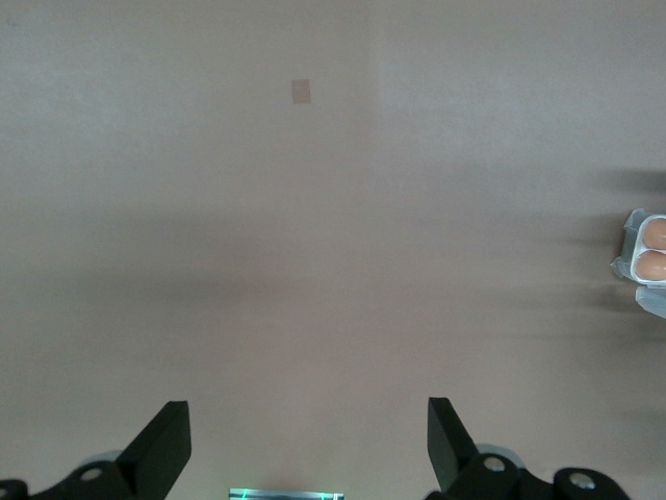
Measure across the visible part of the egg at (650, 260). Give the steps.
Real span ≈ 4.0 cm
Edge pixels: (650, 250), (650, 279)
Span in pixels = 279 - 250 = 29 px
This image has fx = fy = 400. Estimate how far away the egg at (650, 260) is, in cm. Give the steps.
Distance from the camera = focal length · real span / span in pixels = 400 · 4.0 / 29 = 55.2 cm
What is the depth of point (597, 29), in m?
0.522
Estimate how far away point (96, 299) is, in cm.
60.0
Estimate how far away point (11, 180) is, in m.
0.558
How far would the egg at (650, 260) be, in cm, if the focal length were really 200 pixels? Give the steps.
Distance from the camera = focal length · real span / span in pixels = 200 · 4.0 / 29 = 27.6 cm
